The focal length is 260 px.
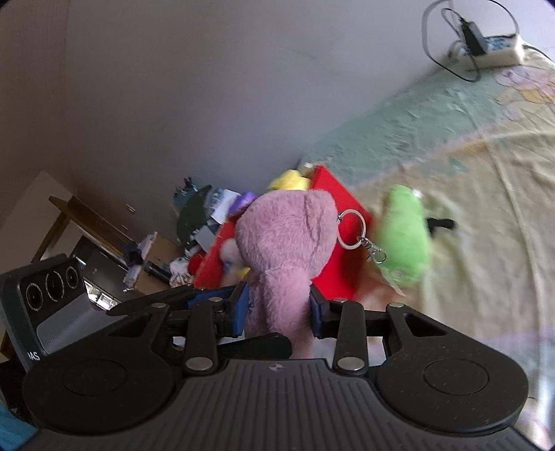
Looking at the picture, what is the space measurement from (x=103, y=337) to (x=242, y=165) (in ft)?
3.209

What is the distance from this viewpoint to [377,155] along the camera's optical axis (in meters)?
0.485

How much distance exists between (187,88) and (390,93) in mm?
647

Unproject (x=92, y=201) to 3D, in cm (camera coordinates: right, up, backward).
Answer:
(-175.6, 21.6, -196.6)

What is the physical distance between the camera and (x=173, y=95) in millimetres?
793

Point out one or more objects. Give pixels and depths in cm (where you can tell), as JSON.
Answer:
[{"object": "cluttered desk", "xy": [138, 250], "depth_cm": 129.9}, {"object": "metal keyring", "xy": [352, 226]}]

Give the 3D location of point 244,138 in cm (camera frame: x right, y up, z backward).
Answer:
(-12.2, 30.3, -87.5)

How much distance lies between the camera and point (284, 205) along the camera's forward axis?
0.134 m

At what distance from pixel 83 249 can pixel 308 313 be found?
13.879 feet

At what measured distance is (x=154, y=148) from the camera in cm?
107.6

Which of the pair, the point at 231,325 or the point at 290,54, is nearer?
the point at 231,325

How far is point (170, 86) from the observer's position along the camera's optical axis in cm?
76.0

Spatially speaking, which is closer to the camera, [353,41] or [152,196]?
[353,41]

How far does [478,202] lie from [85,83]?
56.18 inches

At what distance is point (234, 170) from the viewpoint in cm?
103.1

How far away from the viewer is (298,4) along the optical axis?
1.457 feet

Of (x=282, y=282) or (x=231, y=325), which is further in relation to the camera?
(x=282, y=282)

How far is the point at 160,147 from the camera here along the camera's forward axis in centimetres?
105.5
